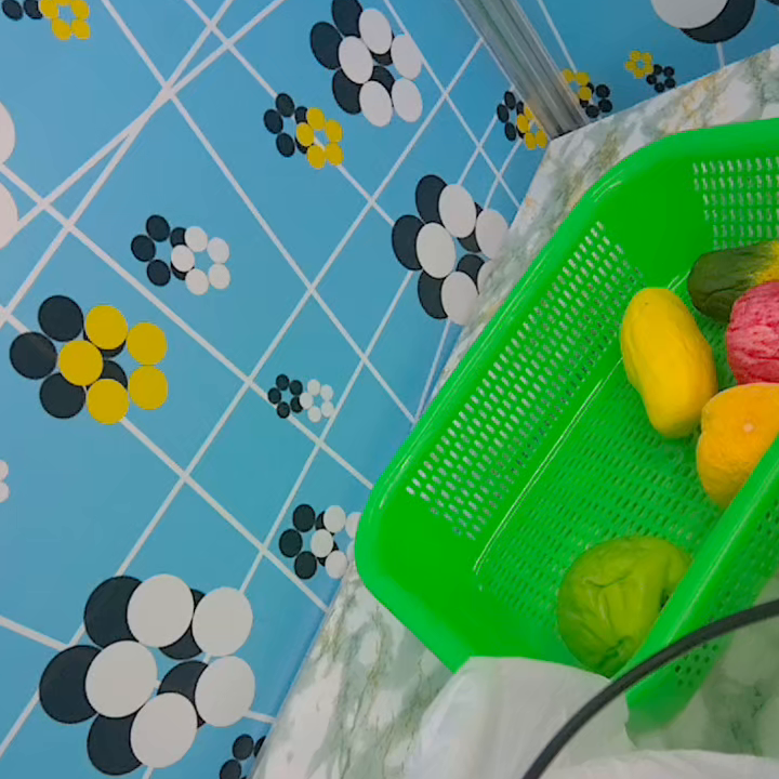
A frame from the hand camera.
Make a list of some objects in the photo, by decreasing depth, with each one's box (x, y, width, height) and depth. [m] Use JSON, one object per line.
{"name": "yellow fruit", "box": [620, 288, 98, 150], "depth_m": 0.469}
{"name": "green cabbage", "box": [557, 537, 133, 138], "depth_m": 0.370}

